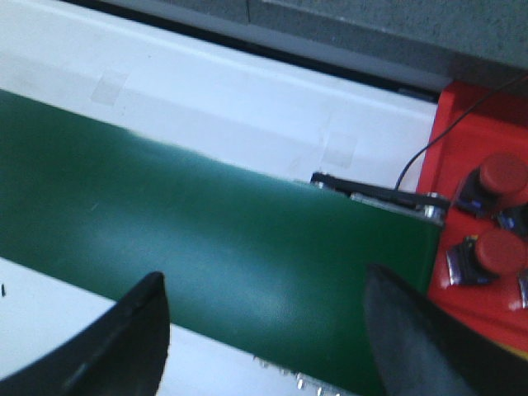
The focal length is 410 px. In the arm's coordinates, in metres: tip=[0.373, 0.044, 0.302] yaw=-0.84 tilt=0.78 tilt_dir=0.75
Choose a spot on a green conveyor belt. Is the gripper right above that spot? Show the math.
Green conveyor belt: pixel (205, 239)
Where the gripper would land: (277, 344)
Offset right in the image ≈ -0.057 m
Offset up in the image ≈ 0.082 m
Image right, in the arm's axes = (cos(yaw), sin(yaw)) = (cos(-0.84), sin(-0.84)) = (0.667, -0.745)
Image up, in the arm's axes = (-sin(yaw), cos(yaw)) = (0.745, 0.667)
Move = offset right × image right + offset up × image up = -0.057 × (0.667, -0.745) + 0.082 × (0.745, 0.667) = (0.023, 0.097) m
Target = tip + move = (0.373, 0.044) + (0.023, 0.097) = (0.396, 0.141) m
Distance to move = √(0.023² + 0.097²) = 0.100 m
Lined up (within 0.02 m)? 0.100 ≥ 0.02, so no
